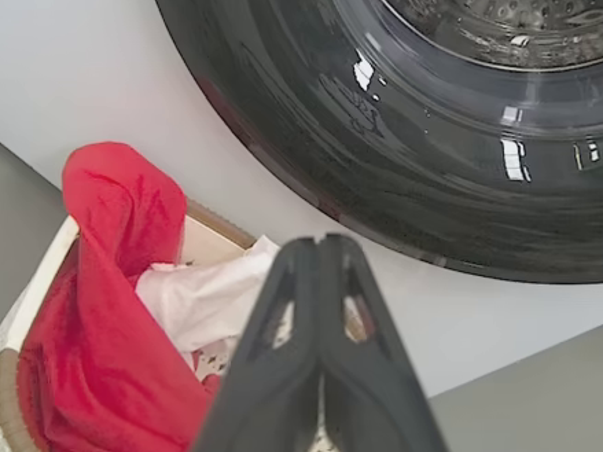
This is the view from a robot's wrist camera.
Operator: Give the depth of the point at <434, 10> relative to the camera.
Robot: 40.9 centimeters or so.
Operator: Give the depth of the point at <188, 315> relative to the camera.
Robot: 44.8 centimeters or so.
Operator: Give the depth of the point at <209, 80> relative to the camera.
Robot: 41.2 centimeters or so.
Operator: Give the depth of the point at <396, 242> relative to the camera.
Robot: 45.7 centimeters or so.
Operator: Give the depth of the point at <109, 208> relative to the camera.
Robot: 42.5 centimeters or so.
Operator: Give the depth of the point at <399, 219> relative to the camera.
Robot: 44.2 centimeters or so.
